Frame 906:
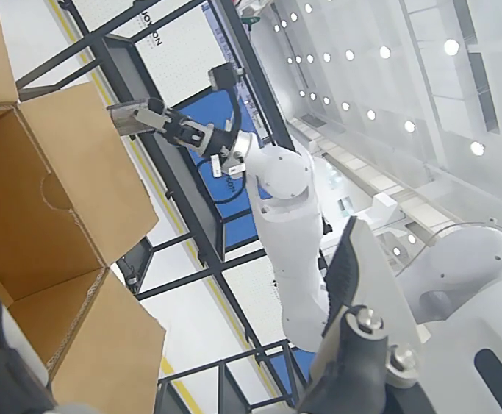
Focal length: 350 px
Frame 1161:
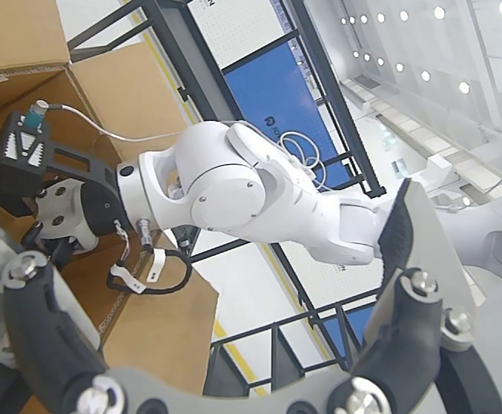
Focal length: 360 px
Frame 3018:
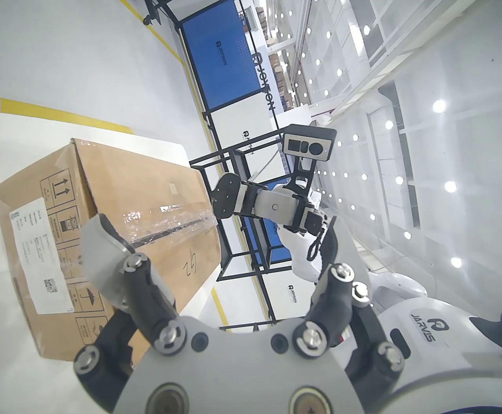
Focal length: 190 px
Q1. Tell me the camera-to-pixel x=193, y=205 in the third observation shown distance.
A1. 0.38m

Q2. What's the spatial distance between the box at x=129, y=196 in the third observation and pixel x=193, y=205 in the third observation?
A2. 0.17m

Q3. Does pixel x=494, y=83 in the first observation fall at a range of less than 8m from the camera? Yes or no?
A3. Yes

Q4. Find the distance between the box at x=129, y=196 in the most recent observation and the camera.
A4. 0.22m

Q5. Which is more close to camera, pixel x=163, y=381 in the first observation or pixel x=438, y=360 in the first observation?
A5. Pixel x=438, y=360 in the first observation

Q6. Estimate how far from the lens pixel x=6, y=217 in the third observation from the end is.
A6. 0.38m

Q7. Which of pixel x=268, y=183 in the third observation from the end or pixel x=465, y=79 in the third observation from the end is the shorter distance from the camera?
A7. Pixel x=268, y=183 in the third observation from the end

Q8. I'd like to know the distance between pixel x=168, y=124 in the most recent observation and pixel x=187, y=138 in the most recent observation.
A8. 0.36m

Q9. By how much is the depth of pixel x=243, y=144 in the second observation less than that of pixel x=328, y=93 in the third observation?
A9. 4.69m

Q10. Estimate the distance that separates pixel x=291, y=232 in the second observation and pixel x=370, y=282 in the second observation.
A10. 3.39m

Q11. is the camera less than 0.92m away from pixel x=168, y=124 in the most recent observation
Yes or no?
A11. No

